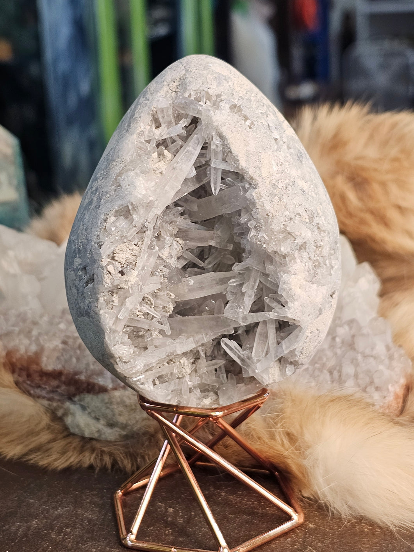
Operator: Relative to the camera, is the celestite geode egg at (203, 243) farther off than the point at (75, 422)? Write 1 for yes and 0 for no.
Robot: 0
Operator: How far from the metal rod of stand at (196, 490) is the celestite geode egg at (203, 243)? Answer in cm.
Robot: They're about 9.6 centimeters apart.
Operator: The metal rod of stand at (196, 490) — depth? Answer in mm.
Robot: Roughly 318 millimeters from the viewpoint.
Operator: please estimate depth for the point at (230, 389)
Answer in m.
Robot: It's roughly 0.319 meters from the lens.
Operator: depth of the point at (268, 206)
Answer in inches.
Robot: Its depth is about 11.5 inches.
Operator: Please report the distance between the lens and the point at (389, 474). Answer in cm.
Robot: 32.9 centimeters from the camera.
